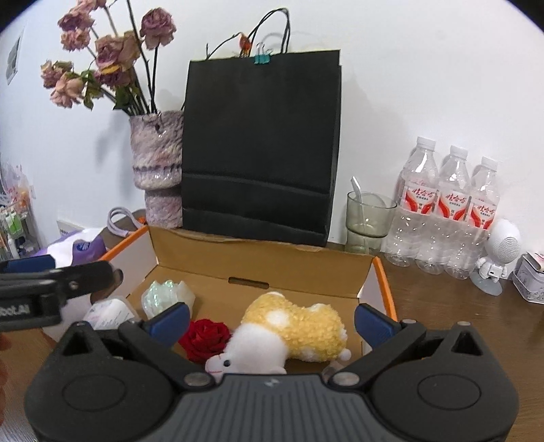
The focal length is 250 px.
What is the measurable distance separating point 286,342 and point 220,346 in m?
0.066

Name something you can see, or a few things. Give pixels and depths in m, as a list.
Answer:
- tabletop (442, 299): 0.336 m
- open cardboard box (258, 272): 0.347 m
- red rose (206, 340): 0.228 m
- plush toy (299, 333): 0.219 m

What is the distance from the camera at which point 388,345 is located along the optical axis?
0.070 meters

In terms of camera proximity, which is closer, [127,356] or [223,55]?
[127,356]

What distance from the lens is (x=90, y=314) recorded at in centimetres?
21.6

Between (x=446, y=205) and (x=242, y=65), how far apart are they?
39.3 centimetres

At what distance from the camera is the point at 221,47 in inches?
15.00

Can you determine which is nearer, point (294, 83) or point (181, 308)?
point (181, 308)

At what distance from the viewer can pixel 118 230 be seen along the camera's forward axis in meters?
0.475

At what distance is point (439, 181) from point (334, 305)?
26.5 cm

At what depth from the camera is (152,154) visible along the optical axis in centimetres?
40.9

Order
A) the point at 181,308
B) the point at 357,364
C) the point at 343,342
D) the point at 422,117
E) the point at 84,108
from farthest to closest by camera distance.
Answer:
the point at 84,108
the point at 422,117
the point at 343,342
the point at 181,308
the point at 357,364

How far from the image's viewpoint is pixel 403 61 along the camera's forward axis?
0.301 meters

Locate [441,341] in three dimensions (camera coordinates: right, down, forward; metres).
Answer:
(0.061, 0.035, 0.072)

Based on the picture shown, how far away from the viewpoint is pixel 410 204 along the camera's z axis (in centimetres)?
36.3

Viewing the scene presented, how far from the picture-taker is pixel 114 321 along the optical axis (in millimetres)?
212

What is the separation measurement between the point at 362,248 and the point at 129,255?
1.212ft

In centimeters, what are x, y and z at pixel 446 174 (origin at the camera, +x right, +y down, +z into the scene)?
(28.9, -11.8, 33.6)
